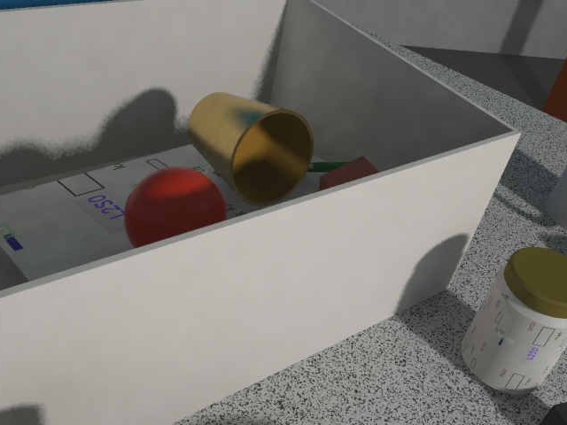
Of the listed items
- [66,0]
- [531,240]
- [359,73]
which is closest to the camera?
[359,73]

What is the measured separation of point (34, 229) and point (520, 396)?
1.321ft

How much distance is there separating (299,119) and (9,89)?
0.819 feet

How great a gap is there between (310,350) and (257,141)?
194mm

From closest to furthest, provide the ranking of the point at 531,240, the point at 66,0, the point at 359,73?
the point at 359,73 < the point at 531,240 < the point at 66,0

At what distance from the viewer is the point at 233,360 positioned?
0.432m

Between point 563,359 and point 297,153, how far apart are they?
0.287 m

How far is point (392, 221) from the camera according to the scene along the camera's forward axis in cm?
44.9

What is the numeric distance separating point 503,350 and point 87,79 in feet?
1.386

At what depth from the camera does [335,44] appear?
24.49 inches

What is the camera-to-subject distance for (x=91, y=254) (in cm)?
45.8

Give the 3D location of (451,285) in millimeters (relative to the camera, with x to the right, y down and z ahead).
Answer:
(157, 68, 595)

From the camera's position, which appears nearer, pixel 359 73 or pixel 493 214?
pixel 359 73

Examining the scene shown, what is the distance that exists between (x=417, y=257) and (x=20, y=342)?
0.313 m

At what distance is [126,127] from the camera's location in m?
0.635

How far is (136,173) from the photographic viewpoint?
58.5 cm

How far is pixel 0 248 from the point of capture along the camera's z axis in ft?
1.735

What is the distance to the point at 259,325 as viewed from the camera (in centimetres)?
42.4

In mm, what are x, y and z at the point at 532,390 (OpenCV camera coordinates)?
(195, 139, 499)

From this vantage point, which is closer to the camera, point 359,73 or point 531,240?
point 359,73

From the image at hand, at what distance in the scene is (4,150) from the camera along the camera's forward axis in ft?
1.869

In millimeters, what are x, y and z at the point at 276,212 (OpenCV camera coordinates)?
(-4, 0, 360)
